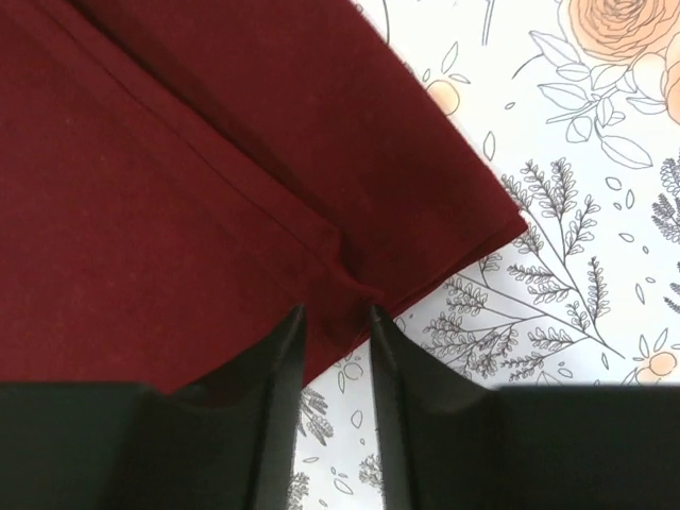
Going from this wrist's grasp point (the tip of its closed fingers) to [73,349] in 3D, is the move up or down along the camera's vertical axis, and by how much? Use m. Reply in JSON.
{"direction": "down", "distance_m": 0.021}

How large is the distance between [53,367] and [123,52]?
0.462 ft

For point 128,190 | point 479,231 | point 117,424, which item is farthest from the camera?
point 128,190

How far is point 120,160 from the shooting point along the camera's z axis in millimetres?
160

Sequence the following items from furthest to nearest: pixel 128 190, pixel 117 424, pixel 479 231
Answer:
pixel 128 190
pixel 479 231
pixel 117 424

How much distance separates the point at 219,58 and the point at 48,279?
11.9 cm

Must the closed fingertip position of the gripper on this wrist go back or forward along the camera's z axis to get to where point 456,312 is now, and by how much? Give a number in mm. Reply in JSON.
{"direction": "forward", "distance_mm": 19}

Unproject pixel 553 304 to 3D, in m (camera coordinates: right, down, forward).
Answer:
(0.084, 0.018, 0.164)

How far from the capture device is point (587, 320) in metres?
0.165

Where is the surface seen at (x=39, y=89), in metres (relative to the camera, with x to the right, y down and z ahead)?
(-0.113, -0.064, 0.155)

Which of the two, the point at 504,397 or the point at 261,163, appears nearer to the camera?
the point at 504,397

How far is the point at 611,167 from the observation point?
0.487 feet

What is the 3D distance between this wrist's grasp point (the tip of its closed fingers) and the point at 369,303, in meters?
0.016

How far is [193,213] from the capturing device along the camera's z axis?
163 millimetres

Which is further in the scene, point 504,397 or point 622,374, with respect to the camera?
point 622,374

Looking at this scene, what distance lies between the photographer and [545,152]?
149mm

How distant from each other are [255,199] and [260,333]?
0.058m

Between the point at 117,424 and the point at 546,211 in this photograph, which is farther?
the point at 546,211

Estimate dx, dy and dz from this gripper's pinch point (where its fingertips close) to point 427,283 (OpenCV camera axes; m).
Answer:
(0.034, -0.010, 0.005)

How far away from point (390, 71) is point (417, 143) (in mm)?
25

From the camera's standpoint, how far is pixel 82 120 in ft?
0.516

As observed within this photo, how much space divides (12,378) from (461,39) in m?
0.240

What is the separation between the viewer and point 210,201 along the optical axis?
158 millimetres

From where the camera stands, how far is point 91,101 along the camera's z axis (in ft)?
0.509

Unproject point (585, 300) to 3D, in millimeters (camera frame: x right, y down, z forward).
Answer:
(96, 16, 163)

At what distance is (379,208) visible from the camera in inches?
5.99

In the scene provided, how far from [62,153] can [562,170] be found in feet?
0.622
